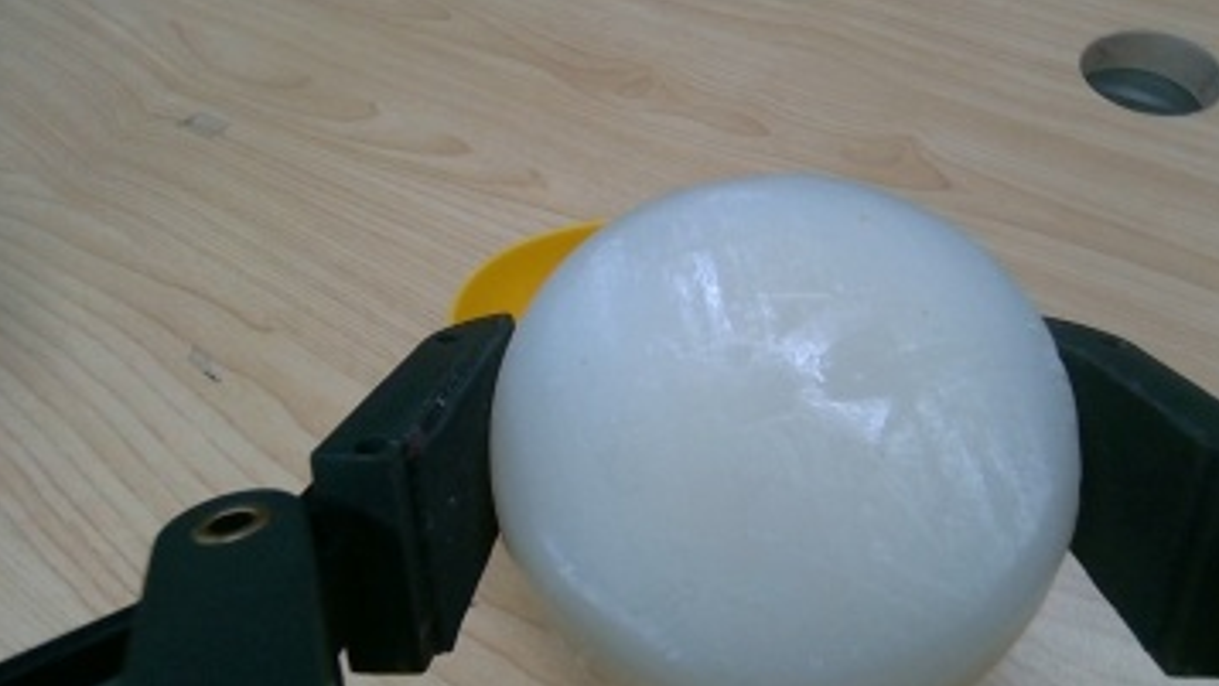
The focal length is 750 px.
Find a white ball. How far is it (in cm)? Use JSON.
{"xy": [783, 435], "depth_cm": 7.3}
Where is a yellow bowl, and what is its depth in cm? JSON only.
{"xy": [496, 291], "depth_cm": 17.2}
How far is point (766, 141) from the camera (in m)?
0.268
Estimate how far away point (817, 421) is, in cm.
7.4
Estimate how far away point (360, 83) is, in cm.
30.7
